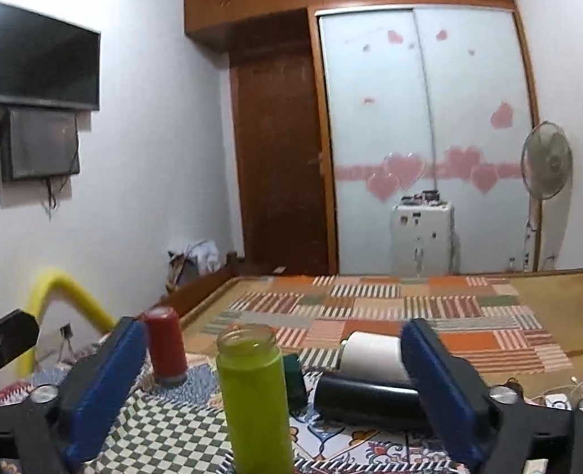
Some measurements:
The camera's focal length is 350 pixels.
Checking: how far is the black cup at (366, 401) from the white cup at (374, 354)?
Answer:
81 millimeters
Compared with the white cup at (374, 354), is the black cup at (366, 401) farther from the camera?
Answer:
no
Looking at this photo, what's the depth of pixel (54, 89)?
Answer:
1148 millimeters
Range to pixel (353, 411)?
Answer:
388 millimeters
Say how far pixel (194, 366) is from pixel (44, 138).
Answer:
1201 millimeters
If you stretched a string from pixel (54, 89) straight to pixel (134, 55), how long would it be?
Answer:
796 millimeters
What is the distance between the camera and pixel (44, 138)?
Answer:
1136 millimeters
